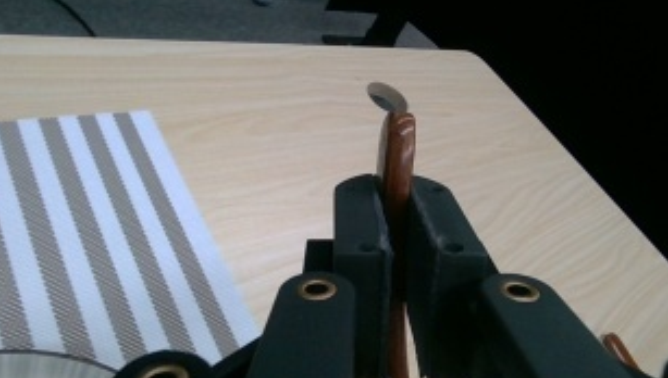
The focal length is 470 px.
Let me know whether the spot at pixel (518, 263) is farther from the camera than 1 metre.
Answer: no
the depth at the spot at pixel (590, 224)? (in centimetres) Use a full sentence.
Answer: Along the camera's viewing axis, the spot at pixel (590, 224) is 51.7 centimetres out.
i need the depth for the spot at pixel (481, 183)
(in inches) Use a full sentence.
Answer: The spot at pixel (481, 183) sits 18.7 inches from the camera.
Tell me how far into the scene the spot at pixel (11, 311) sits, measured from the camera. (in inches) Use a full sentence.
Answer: The spot at pixel (11, 311) sits 9.2 inches from the camera.
